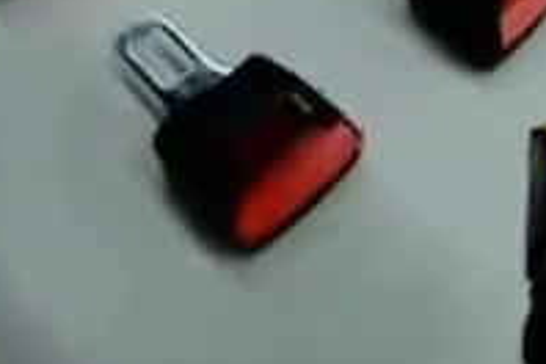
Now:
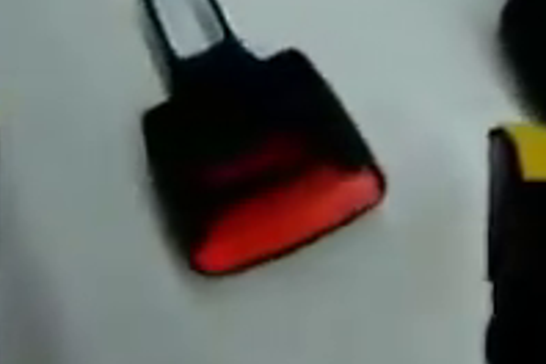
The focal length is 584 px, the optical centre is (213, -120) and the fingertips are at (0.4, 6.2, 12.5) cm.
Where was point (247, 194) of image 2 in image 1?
[260, 171]
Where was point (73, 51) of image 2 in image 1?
[68, 109]
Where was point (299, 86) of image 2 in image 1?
[271, 78]
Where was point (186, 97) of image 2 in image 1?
[178, 115]
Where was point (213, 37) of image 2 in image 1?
[186, 68]
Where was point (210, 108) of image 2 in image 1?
[207, 113]
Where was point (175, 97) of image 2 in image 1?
[169, 117]
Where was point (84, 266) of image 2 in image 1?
[134, 281]
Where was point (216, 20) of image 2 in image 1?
[185, 55]
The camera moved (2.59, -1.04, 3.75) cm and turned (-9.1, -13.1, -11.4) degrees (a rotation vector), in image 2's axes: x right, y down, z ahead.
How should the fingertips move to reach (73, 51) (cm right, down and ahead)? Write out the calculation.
Same point in image 1: (68, 109)
Lens distortion: too large to triangulate
Depth by eye ≈ 17.6 cm
Right of the camera ≈ -4.4 cm
Down from the camera ≈ 5.4 cm
Offset = (right, down, depth) - fingertips = (-4.4, 5.4, 17.6) - (0.4, 6.2, 12.5) = (-4.8, -0.8, 5.1) cm
Between the fingers? no
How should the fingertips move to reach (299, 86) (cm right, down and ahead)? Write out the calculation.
Same point in image 1: (271, 78)
Lens distortion: noticeable, but triangulation still works here
Corrected for the turn = (271, 78) rotated by (9.1, 13.1, 11.4) degrees = (373, 6)
Shift in y = 6 - 86 = -80 px
Pixels from centre = 6 - (-120) = 126 px
Depth = (focal length × move down - pixels from centre × move ahead) / shift = (584 × (-1.04) - 126 × 3.75) / (-80) = (-607.36 - 472.5) / (-80) = -1079.86 / (-80) = 13.5 cm
Right of the camera ≈ 2.1 cm
Down from the camera ≈ 5.0 cm
Offset = (right, down, depth) - fingertips = (2.1, 5.0, 13.5) - (0.4, 6.2, 12.5) = (1.7, -1.2, 1.0) cm
Between the fingers? maybe
